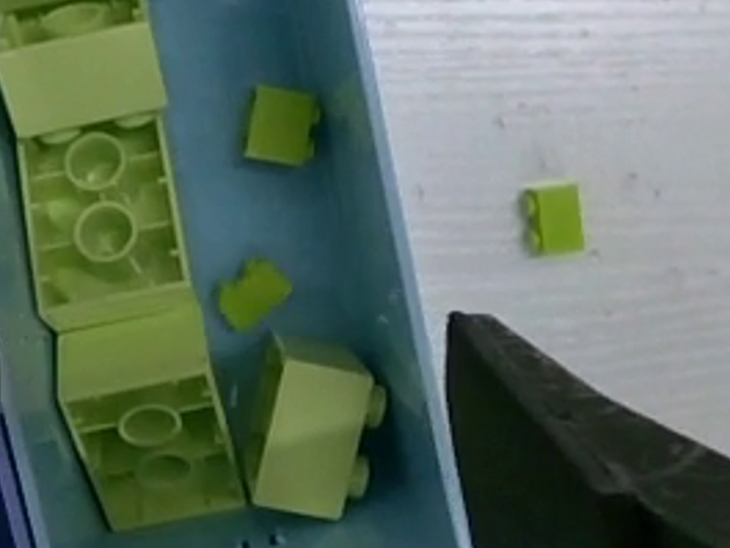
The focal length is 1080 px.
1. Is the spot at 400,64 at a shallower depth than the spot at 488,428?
No
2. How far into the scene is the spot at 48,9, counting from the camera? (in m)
0.217 meters
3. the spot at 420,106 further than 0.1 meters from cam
Yes
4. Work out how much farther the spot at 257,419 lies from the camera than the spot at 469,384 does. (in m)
0.101 meters
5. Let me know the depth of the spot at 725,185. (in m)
0.269 meters
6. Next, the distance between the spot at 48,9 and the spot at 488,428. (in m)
0.141 meters
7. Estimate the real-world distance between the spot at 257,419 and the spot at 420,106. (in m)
0.082 meters
